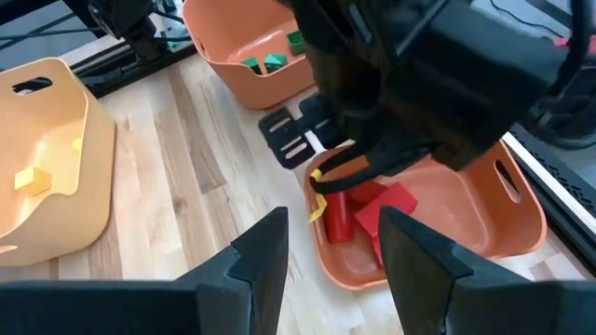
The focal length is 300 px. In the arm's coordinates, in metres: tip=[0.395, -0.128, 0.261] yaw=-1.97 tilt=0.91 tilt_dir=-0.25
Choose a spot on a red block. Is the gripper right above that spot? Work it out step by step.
Red block: at (367, 214)
Going straight down, the gripper lands at: (356, 305)
Error right in the picture: about 0.022 m
Error up in the picture: about 0.090 m
Picture right, in the arm's axes = (cos(yaw), sin(yaw)) = (cos(-1.97), sin(-1.97)) = (-0.389, -0.921)
Picture up, in the arm's axes = (-sin(yaw), cos(yaw)) = (0.921, -0.389)
Move = error right * picture right + error up * picture up = 0.022 * (-0.389, -0.921) + 0.090 * (0.921, -0.389) = (0.074, -0.055) m
Target = tip + move = (0.395, -0.128) + (0.074, -0.055) = (0.469, -0.183) m
Length of the move = sqrt(0.074^2 + (-0.055)^2) = 0.092 m
Lined up (within 0.02 m)? 0.092 >= 0.02, so no
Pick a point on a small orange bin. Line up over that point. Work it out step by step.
Small orange bin: at (479, 206)
Going straight down, the gripper lands at: (356, 305)
Error right in the picture: about 0.149 m
Error up in the picture: about 0.101 m
Picture right, in the arm's axes = (cos(yaw), sin(yaw)) = (cos(-1.97), sin(-1.97)) = (-0.389, -0.921)
Picture up, in the arm's axes = (-sin(yaw), cos(yaw)) = (0.921, -0.389)
Move = error right * picture right + error up * picture up = 0.149 * (-0.389, -0.921) + 0.101 * (0.921, -0.389) = (0.035, -0.177) m
Target = tip + move = (0.395, -0.128) + (0.035, -0.177) = (0.430, -0.305) m
Length of the move = sqrt(0.035^2 + (-0.177)^2) = 0.180 m
Already lined up (within 0.02 m)? 0.180 >= 0.02, so no
